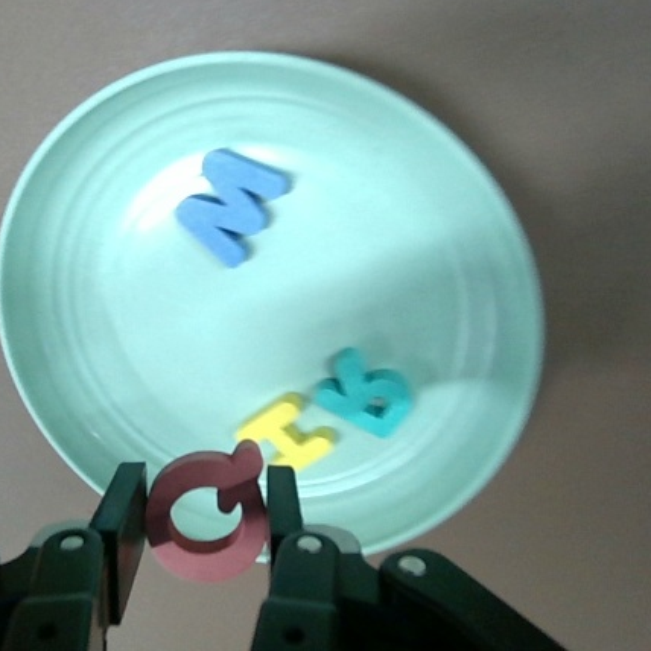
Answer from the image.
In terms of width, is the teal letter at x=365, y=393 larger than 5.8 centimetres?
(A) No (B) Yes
(A)
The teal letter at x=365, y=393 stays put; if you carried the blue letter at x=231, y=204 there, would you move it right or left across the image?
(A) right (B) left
(A)
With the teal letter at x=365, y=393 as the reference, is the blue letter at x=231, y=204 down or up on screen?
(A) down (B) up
(B)
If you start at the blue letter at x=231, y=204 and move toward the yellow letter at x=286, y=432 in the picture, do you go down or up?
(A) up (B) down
(B)
